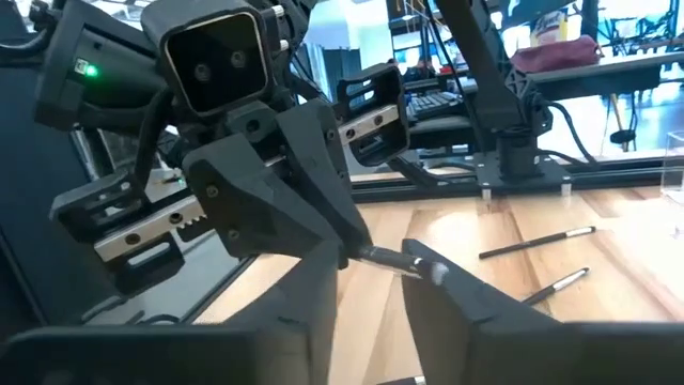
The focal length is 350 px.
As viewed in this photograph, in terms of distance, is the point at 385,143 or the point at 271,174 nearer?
the point at 271,174

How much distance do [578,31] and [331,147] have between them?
120.6 cm

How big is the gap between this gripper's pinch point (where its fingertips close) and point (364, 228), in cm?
2.2

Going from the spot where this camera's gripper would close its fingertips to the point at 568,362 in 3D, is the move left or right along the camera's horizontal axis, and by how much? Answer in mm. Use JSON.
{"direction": "right", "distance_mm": 17}

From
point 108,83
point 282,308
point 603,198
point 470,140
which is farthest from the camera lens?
point 470,140

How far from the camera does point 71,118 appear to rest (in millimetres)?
194

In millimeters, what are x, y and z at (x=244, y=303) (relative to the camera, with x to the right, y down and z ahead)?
(-103, 117, 378)

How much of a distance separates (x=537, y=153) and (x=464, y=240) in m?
0.207

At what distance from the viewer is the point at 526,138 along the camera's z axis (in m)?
0.503

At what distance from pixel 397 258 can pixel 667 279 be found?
332 mm

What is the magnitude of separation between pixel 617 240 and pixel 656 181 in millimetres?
192

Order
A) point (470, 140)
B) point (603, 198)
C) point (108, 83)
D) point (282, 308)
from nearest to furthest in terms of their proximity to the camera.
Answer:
point (282, 308) < point (108, 83) < point (603, 198) < point (470, 140)

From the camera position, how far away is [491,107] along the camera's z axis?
48.6 centimetres

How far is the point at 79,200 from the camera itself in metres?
0.146

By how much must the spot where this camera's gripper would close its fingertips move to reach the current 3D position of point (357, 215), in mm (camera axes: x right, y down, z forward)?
(-4, -11, 24)

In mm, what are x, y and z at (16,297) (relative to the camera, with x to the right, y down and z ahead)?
(-1593, 505, 1705)

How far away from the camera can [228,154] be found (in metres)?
0.150

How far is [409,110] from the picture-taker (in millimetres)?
1035

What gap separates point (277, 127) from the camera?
167mm

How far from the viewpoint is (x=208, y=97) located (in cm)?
17.3

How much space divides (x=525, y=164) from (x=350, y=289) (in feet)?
1.115

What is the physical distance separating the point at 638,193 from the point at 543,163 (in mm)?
128

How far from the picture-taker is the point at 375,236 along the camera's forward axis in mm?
477

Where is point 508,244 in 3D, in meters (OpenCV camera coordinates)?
(0.194, 0.056, 0.398)

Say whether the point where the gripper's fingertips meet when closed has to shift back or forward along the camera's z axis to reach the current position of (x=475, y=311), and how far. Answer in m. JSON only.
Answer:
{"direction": "back", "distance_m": 0.045}

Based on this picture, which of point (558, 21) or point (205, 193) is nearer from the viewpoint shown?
point (205, 193)

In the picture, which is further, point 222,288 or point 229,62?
point 222,288
